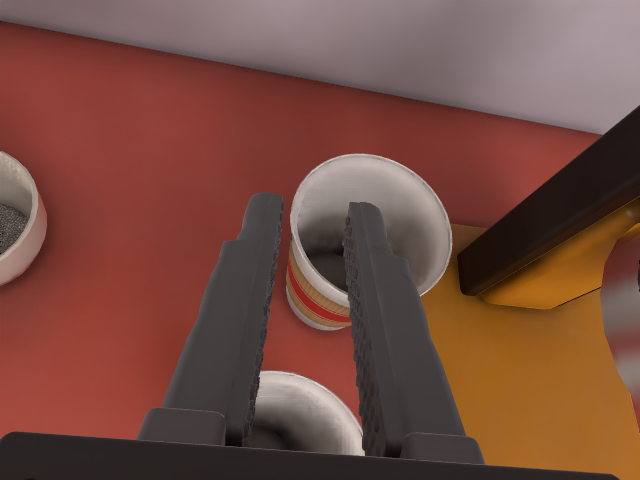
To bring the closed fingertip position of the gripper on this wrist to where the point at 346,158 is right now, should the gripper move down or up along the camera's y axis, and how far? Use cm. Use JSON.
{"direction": "up", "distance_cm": 3.9}

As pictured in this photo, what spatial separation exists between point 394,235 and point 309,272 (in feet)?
0.28

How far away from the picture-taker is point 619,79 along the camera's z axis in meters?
0.43

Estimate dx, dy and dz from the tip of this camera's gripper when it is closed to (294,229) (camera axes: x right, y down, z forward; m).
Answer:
(-0.011, 0.002, 0.072)

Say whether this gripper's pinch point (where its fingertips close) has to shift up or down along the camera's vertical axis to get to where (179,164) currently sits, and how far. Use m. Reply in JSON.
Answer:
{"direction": "up", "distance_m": 0.052}

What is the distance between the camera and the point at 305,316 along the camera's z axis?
1.049ft

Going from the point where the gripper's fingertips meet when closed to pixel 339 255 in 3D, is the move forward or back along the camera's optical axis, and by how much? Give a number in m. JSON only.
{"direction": "forward", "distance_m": 0.192}

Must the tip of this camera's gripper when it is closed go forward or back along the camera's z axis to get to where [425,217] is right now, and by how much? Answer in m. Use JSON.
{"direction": "forward", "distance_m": 0.109}

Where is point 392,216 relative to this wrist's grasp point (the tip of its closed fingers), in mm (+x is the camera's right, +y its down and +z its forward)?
(49, -8, 133)

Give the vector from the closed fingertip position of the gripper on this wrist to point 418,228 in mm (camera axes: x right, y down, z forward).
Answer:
(62, 1, 117)

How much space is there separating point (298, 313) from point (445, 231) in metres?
0.12

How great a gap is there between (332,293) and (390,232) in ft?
0.27

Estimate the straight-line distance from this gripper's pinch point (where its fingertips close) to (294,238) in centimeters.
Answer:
7.1

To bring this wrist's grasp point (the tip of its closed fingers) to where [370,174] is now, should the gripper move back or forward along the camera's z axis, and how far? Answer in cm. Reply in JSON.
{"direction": "forward", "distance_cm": 11.3}

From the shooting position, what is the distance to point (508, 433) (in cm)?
32.3

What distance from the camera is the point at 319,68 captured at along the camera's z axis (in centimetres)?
42.7

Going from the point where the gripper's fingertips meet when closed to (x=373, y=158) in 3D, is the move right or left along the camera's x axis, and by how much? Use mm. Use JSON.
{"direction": "right", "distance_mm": 33}

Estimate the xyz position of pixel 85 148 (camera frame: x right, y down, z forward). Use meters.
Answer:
(-0.177, -0.069, 0.356)

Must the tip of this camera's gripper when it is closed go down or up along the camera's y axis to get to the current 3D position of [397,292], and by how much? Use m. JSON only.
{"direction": "down", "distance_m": 0.020}

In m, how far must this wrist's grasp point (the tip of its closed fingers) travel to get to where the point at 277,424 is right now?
0.16
